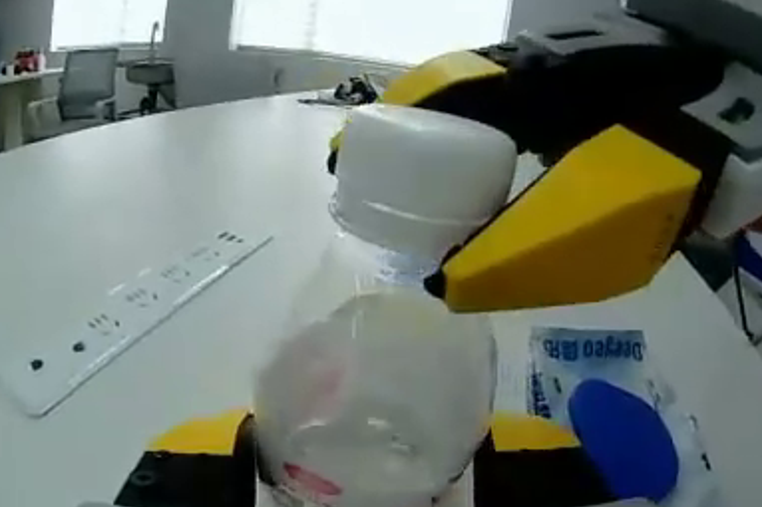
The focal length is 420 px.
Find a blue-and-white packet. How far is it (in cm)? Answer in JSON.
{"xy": [566, 354], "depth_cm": 27.5}
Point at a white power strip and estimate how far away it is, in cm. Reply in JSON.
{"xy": [54, 368], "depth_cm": 19.7}
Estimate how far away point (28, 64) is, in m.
2.314
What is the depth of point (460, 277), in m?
0.063
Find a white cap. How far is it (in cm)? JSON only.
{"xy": [424, 175], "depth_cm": 6.4}
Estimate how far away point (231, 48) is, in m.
2.549
